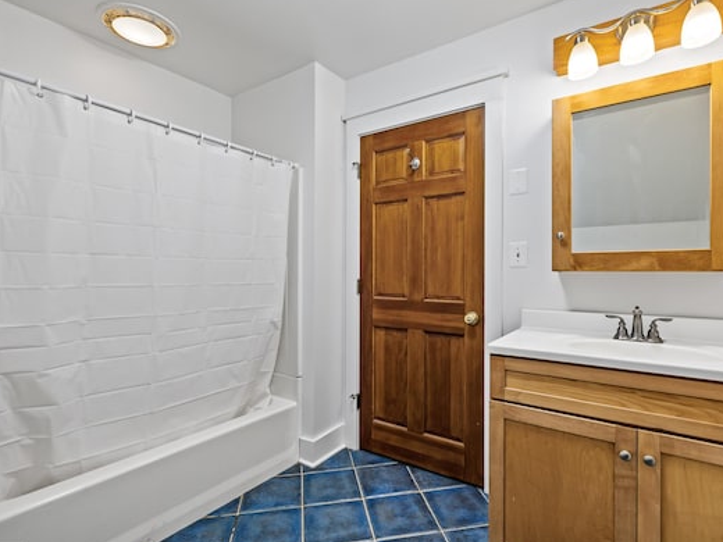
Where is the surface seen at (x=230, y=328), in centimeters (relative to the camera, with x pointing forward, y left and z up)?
(196, 66, -29)

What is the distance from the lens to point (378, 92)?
89.5 inches

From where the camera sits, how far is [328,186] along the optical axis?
2320 mm

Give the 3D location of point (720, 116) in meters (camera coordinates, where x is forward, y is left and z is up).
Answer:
(1.30, -1.23, 0.53)

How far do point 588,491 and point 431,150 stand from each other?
1.62 m

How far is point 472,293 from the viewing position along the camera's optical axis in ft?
6.22

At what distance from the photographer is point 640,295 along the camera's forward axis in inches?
58.7

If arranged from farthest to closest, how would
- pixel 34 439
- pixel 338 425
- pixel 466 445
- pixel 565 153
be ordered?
pixel 338 425 > pixel 466 445 > pixel 565 153 > pixel 34 439

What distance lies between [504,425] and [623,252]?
2.70 ft

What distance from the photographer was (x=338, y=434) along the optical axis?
7.65 feet

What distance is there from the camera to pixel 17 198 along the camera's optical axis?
51.2 inches

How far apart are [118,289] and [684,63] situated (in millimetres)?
2332

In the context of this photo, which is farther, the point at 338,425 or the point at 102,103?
the point at 338,425

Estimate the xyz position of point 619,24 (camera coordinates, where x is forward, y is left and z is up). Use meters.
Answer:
(1.48, -1.00, 0.95)

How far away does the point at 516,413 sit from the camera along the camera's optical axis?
1.27m

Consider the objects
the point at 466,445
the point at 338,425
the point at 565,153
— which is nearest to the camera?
the point at 565,153

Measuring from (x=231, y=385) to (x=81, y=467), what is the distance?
0.66 metres

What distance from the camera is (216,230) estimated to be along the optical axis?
1903 mm

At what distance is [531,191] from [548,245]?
0.26 m

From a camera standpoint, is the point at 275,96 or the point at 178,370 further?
the point at 275,96

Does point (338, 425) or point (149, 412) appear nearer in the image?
point (149, 412)

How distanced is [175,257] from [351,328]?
1.06 meters

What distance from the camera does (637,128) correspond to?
1478 millimetres
